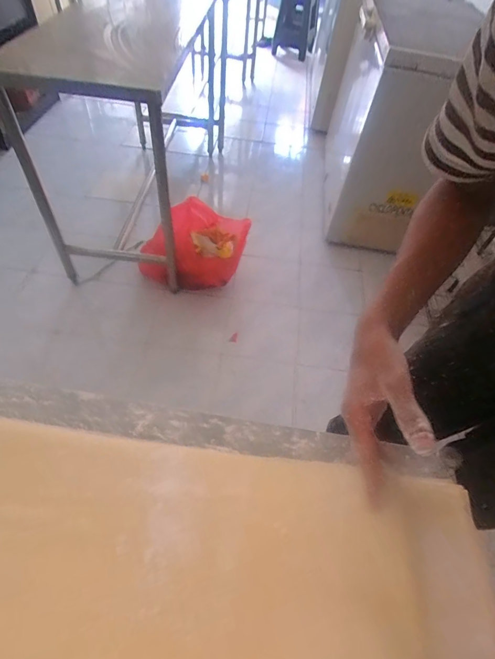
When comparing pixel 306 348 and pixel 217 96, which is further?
pixel 217 96

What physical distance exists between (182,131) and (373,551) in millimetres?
2476

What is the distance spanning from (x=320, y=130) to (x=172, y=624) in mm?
2855

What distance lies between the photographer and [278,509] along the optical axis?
1.137 feet

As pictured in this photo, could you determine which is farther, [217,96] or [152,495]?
[217,96]

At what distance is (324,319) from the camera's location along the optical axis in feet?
5.351

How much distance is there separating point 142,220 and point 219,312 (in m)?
0.609

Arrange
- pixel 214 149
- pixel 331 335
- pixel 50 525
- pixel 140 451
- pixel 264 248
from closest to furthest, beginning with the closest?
1. pixel 50 525
2. pixel 140 451
3. pixel 331 335
4. pixel 264 248
5. pixel 214 149

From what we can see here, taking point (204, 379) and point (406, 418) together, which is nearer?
point (406, 418)

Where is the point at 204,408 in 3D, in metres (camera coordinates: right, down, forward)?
(-0.152, 0.280, 1.272)

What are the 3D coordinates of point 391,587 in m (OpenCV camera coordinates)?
(0.125, 0.223, 0.312)

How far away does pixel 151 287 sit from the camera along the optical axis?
5.314 ft

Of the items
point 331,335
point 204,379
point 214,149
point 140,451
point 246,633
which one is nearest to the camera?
point 246,633

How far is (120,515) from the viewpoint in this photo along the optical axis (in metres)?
0.347

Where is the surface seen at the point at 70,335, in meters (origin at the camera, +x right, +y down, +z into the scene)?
(-0.730, 0.025, 1.486)

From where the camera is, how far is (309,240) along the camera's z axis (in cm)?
189.3

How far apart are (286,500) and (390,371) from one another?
15.9 cm

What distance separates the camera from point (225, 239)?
151.2 centimetres

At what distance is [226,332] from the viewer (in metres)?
1.501

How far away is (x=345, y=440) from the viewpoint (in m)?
0.425

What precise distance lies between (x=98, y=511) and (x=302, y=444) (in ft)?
0.739

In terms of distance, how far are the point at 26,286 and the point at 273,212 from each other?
1.223m

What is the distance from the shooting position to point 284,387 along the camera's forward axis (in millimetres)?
1329
